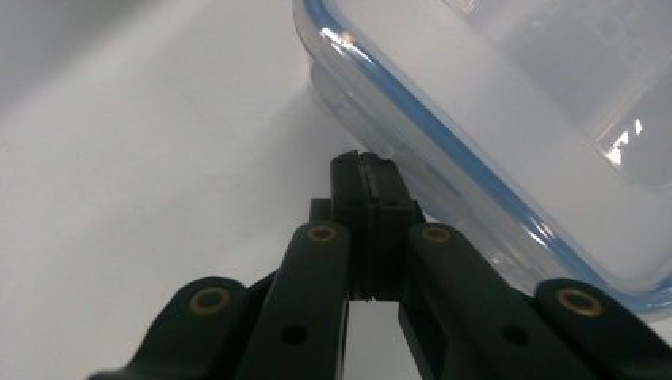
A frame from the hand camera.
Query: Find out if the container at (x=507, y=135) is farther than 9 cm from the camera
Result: yep
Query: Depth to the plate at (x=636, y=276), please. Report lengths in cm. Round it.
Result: no plate in view
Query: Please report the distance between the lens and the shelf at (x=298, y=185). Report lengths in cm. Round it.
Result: not in view
